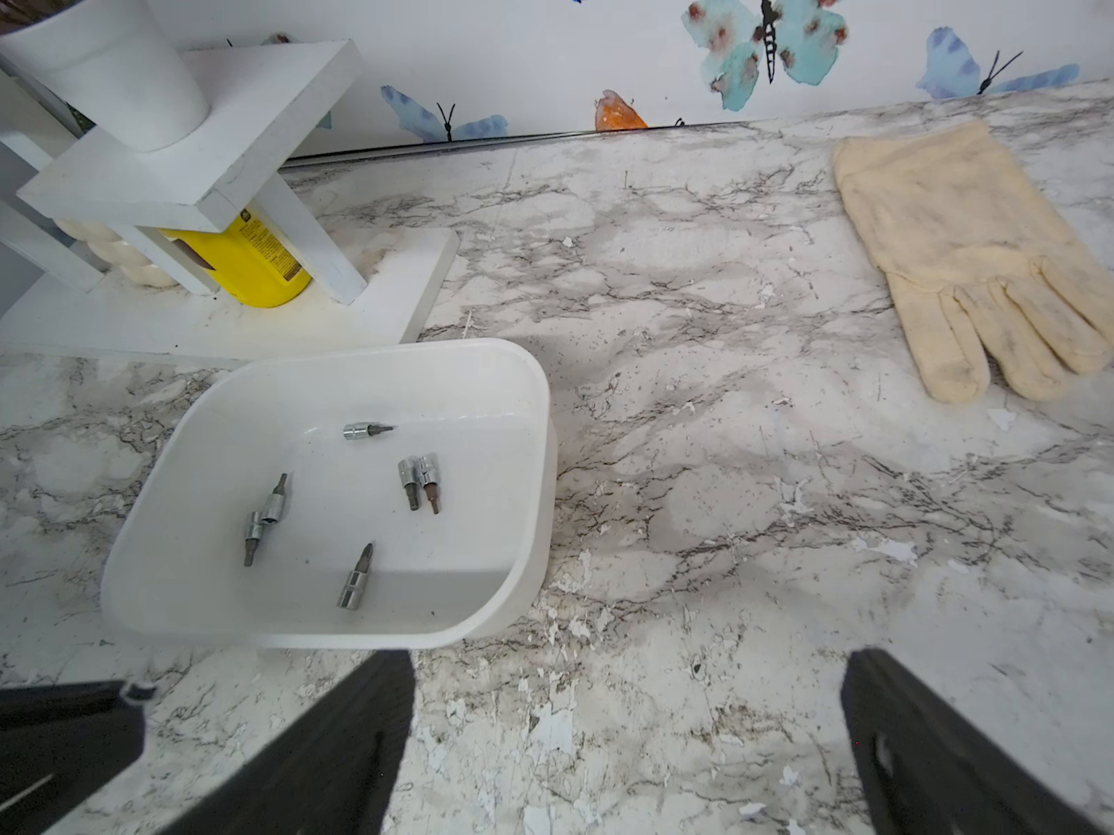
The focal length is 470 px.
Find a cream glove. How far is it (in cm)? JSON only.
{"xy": [979, 261], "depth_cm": 32.1}
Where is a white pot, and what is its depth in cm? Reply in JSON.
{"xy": [111, 65], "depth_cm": 22.9}
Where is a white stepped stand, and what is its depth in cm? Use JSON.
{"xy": [234, 144], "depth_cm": 25.1}
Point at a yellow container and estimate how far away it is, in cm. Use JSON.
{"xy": [256, 261], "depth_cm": 36.6}
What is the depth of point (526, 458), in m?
0.315
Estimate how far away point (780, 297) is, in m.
0.352
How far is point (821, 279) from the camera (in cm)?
35.4
